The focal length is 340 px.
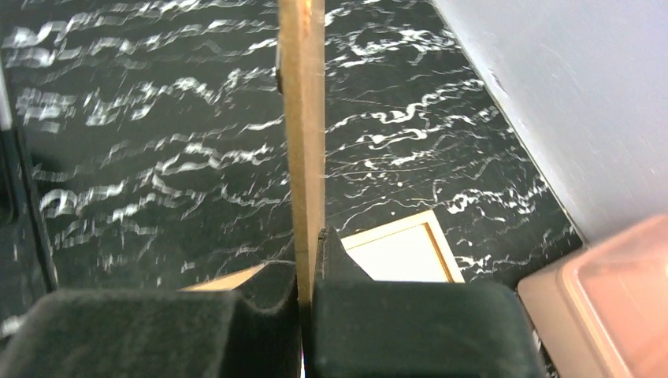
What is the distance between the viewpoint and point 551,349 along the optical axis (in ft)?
1.507

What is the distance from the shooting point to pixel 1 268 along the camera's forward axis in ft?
1.219

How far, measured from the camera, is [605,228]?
53.6 centimetres

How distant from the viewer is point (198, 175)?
454 millimetres

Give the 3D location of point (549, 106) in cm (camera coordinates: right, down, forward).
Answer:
(35.6, -14.2, 56.0)

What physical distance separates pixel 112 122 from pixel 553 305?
62.4 cm

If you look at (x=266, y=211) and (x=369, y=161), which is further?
(x=369, y=161)

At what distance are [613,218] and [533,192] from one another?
0.380 feet

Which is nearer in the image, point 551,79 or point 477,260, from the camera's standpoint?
point 477,260

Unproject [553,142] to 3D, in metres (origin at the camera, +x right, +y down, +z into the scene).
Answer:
(0.370, -0.085, 0.572)

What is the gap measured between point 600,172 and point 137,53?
72.0 centimetres

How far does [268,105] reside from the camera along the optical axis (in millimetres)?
514

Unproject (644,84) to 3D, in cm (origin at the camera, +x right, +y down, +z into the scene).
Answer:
(40.3, -14.0, 44.0)

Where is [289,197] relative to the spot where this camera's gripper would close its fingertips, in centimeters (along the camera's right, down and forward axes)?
(-5.4, -1.1, 32.2)

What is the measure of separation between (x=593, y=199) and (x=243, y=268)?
0.547 m

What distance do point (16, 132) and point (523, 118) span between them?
762 mm

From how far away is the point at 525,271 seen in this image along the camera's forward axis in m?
0.509

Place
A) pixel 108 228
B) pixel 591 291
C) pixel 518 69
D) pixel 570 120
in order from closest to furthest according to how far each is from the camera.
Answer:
1. pixel 591 291
2. pixel 108 228
3. pixel 570 120
4. pixel 518 69

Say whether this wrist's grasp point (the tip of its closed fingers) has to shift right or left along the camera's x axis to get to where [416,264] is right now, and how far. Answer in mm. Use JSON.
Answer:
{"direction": "right", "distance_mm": 120}

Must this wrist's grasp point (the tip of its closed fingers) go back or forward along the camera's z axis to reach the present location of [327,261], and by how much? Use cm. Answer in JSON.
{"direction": "back", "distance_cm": 5.0}

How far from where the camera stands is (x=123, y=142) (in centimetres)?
44.7

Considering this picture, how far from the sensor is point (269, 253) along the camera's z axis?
1.436 feet

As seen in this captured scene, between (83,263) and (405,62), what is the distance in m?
0.561

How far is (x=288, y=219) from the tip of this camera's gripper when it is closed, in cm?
31.5

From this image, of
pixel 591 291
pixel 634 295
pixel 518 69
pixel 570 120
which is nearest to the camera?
pixel 634 295

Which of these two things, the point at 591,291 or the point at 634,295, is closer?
the point at 634,295

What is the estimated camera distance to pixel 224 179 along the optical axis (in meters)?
0.459
